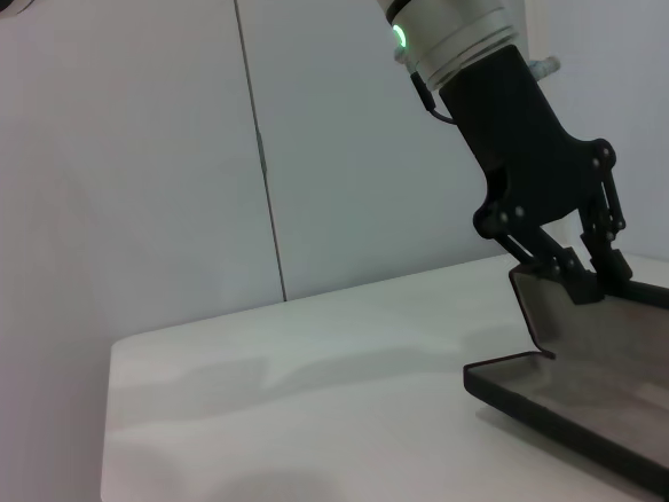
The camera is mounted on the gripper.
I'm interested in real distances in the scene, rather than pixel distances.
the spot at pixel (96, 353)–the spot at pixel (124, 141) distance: 23.1cm
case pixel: (622, 397)
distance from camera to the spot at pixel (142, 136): 73.9cm
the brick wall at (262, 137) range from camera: not in frame
